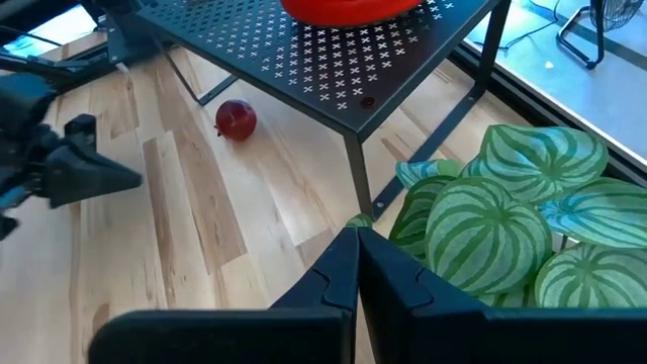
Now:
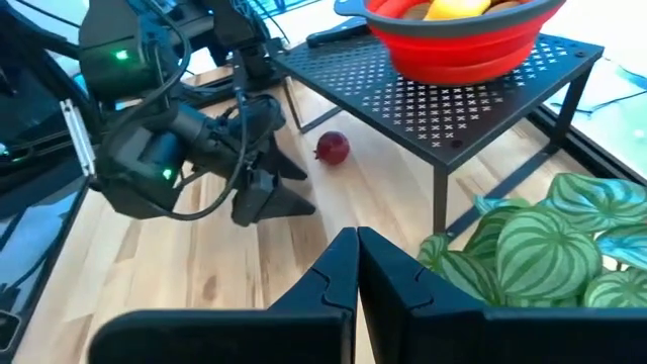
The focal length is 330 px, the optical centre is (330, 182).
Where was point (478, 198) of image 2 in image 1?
[402, 167]
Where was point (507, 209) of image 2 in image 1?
[436, 180]
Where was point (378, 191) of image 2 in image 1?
[295, 165]
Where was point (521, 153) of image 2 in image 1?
[446, 99]
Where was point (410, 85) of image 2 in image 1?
[308, 31]
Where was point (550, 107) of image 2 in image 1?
[471, 44]
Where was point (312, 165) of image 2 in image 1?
[217, 144]
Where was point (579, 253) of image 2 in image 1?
[524, 232]
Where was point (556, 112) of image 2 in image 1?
[478, 49]
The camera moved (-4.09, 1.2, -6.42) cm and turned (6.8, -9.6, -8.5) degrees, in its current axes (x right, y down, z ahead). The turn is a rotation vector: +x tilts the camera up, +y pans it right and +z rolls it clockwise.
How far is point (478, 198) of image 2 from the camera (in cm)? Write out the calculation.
Same point in image 1: (402, 167)
Lens distortion: small
Corrected for the turn = (402, 167) rotated by (-6.8, 9.6, 8.5) degrees = (462, 222)
Shift in y = 222 - 198 = 24 px
Pixels from centre = 222 - 182 = 40 px
Depth = (focal length · move down - pixels from centre · move ahead) / shift = (330 · 1.2 - 40 · (-6.42)) / 24 = (396 - (-256.8)) / 24 = 652.8 / 24 = 27.2 cm
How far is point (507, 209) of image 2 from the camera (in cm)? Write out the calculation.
Same point in image 1: (436, 180)
Lens distortion: small
Corrected for the turn = (436, 180) rotated by (-6.8, 9.6, 8.5) degrees = (498, 242)
Shift in y = 242 - 209 = 33 px
Pixels from centre = 242 - 182 = 60 px
Depth = (focal length · move down - pixels from centre · move ahead) / shift = (330 · 1.2 - 60 · (-6.42)) / 33 = (396 - (-385.2)) / 33 = 781.2 / 33 = 23.7 cm
